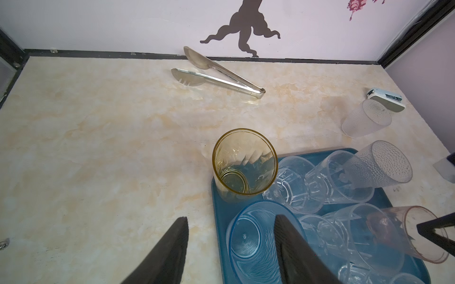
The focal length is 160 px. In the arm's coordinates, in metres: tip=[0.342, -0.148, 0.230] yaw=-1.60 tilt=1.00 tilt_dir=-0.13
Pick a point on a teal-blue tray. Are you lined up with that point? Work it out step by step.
Teal-blue tray: pixel (217, 213)
Where the gripper would land if lowered vertically: (210, 232)
Error right in the picture ≈ 0.009 m
Error up in the picture ≈ 0.027 m
Picture right, in the arm's axes = (cos(yaw), sin(yaw)) = (cos(-1.60), sin(-1.60)) = (-0.029, -1.000)
Picture up, in the arm's axes = (-sin(yaw), cos(yaw)) = (1.000, -0.029)
Move = error right * picture right + error up * picture up = 0.009 * (-0.029, -1.000) + 0.027 * (1.000, -0.029) = (0.027, -0.010) m
New position = tip + move = (0.342, -0.148) + (0.027, -0.010) = (0.369, -0.158) m
Length of the move = sqrt(0.027^2 + (-0.010)^2) = 0.029 m
Lined up (within 0.02 m)? 0.029 >= 0.02, so no
